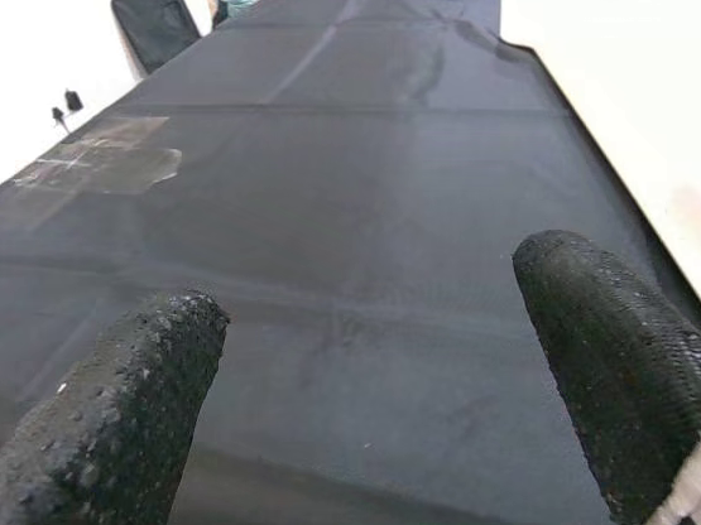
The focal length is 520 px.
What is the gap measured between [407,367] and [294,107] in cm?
26.5

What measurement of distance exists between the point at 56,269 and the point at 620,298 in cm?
29.1

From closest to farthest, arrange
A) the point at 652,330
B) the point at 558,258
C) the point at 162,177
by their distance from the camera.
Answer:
1. the point at 652,330
2. the point at 558,258
3. the point at 162,177

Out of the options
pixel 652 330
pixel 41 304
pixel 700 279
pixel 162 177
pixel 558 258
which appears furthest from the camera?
pixel 162 177

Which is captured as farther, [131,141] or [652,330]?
[131,141]

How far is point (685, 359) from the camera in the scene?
6.2 centimetres

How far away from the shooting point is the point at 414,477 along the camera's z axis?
18.4cm

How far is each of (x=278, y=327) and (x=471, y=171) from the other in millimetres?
159

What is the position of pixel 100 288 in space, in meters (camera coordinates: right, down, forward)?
(-0.132, 0.014, 0.267)

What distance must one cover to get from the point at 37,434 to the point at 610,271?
0.269ft

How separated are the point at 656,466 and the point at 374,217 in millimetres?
235

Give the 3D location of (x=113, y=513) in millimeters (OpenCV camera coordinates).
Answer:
(-29, 30, 61)

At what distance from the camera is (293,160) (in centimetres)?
34.9

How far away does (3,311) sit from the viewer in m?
0.260

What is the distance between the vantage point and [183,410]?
0.081 metres

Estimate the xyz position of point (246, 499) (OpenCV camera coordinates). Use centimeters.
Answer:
(-3.9, 8.9, 19.0)

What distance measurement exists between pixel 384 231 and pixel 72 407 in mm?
228

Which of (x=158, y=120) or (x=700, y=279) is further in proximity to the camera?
(x=158, y=120)

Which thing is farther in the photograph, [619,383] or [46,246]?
[46,246]

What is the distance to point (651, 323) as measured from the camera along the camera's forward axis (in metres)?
0.068

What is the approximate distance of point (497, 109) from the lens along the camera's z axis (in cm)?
37.0

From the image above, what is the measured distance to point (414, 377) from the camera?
0.689ft

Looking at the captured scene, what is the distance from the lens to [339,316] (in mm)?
240
